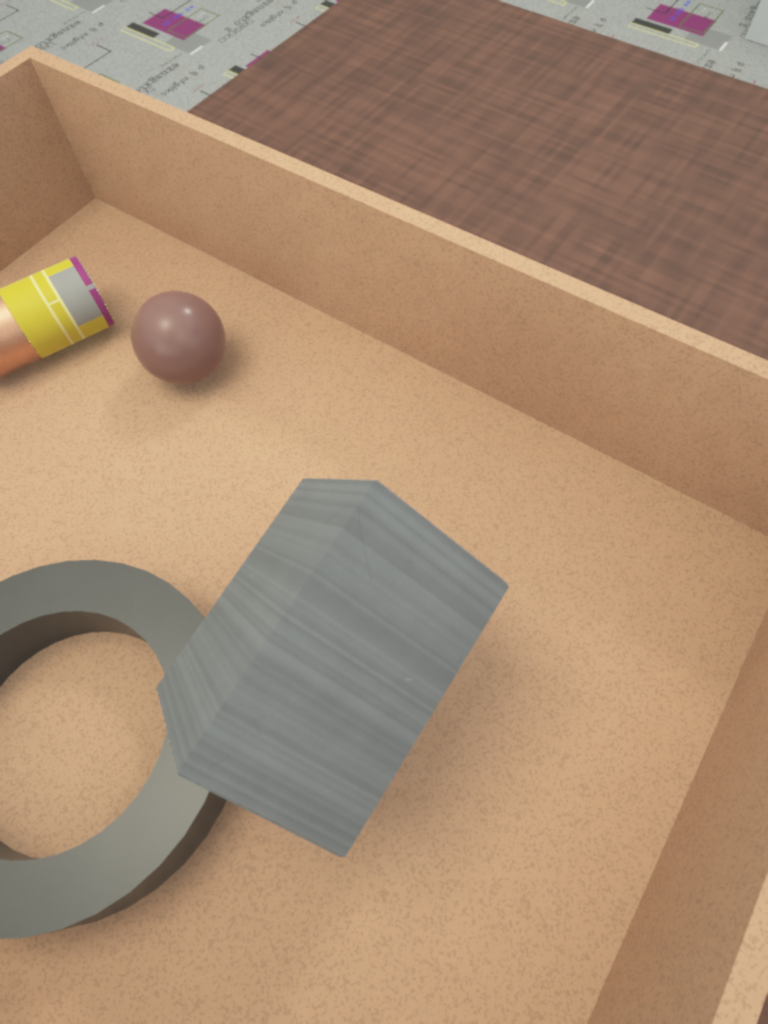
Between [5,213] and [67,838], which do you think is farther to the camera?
[5,213]

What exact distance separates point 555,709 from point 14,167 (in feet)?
1.139

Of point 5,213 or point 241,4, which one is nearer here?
point 5,213

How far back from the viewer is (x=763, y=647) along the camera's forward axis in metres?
0.224

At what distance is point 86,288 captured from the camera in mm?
291

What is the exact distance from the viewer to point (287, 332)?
0.313m

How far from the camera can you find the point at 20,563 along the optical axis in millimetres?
261

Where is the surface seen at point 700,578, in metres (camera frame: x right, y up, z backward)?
(0.121, -0.025, -0.250)

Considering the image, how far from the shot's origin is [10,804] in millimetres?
220

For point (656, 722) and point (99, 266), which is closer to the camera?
point (656, 722)

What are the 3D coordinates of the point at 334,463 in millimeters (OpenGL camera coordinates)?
(-21, 21, -279)

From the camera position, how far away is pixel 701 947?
0.151 m

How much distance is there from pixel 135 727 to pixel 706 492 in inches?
9.14

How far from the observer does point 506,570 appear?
25.4cm

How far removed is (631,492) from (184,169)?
243mm

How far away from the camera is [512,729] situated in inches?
8.92

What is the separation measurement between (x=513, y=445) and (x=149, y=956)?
0.222 meters
